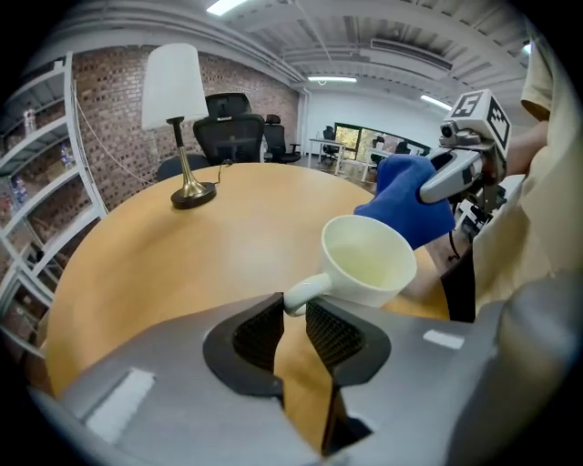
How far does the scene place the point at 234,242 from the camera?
0.747ft

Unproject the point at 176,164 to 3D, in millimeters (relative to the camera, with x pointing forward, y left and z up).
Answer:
(753, 837, 466)

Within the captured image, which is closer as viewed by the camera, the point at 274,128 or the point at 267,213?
the point at 267,213

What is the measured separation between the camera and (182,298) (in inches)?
5.48

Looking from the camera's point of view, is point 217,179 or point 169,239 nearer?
point 169,239

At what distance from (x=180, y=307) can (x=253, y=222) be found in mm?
192

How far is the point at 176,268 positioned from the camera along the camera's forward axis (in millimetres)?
172

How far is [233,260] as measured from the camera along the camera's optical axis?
7.77 inches

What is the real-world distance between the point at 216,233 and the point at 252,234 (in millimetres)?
72

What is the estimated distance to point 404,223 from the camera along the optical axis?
147 mm

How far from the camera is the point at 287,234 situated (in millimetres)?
254

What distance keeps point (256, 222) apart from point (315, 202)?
167mm

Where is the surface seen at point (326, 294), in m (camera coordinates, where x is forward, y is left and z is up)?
(0.101, -0.026, -0.051)

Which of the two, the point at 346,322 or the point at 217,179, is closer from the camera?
the point at 346,322

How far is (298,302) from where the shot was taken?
0.10 meters

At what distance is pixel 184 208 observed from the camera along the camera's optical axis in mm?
297

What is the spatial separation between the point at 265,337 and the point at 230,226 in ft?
0.74

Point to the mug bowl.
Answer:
[369,259]
